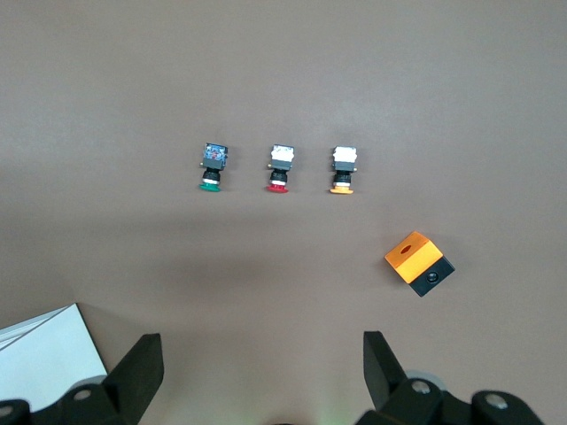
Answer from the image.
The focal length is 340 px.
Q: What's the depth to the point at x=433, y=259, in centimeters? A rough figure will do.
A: 54 cm.
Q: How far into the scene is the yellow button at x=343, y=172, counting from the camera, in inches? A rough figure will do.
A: 23 in.
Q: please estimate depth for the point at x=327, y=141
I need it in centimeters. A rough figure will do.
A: 59 cm.
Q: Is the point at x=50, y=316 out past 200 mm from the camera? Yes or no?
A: Yes.
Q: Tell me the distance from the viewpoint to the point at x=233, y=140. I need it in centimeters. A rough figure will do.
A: 59 cm.
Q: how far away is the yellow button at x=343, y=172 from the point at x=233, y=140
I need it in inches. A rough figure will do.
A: 8 in.
